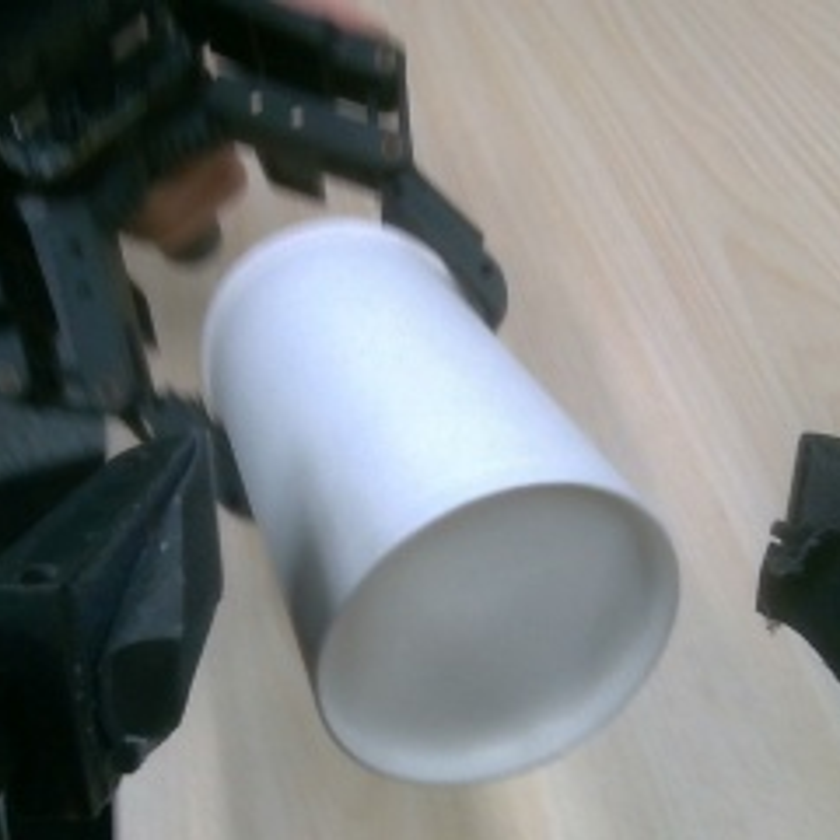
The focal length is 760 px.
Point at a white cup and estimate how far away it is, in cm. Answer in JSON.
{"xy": [372, 351], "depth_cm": 13.2}
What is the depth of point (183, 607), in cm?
7.5
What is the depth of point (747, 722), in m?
0.205
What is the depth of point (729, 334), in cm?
27.6
